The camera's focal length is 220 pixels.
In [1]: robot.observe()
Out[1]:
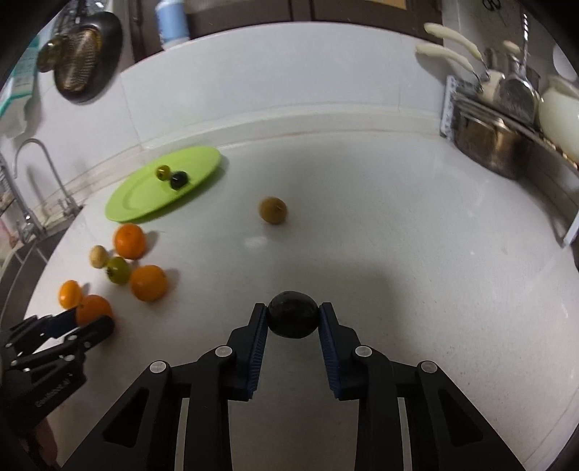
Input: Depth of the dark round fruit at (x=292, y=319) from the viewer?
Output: 10.4 cm.
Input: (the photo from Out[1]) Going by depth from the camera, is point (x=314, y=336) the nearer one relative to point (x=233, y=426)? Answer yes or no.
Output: No.
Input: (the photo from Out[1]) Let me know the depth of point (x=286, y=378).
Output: 12.1 cm.
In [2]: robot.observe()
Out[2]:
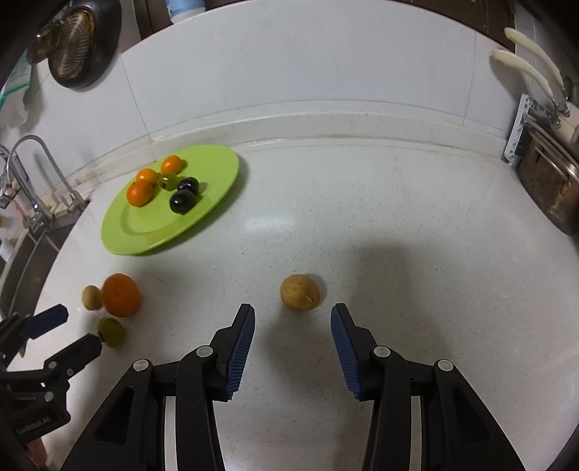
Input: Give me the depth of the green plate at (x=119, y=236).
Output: 21.6 cm.
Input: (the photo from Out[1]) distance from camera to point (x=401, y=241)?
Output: 19.2 cm.
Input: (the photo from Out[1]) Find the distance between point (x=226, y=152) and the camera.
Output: 38.0 cm.
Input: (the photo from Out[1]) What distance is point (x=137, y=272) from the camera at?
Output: 15.5 cm.
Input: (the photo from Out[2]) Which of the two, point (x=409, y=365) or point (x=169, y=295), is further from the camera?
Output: Point (x=169, y=295).
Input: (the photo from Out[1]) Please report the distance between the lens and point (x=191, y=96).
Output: 32.7 cm.
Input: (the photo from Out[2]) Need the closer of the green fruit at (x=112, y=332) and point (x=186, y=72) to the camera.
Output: The green fruit at (x=112, y=332).
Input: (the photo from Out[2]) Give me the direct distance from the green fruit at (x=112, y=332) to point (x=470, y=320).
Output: 29.8 cm.
